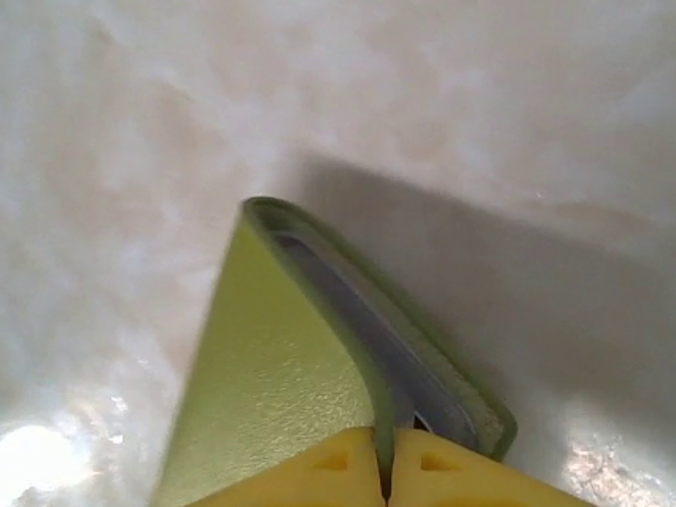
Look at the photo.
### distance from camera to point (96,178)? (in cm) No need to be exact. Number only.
20

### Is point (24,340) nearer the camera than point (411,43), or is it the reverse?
point (411,43)

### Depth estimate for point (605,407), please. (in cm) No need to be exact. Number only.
11

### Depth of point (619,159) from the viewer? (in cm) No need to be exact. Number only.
11

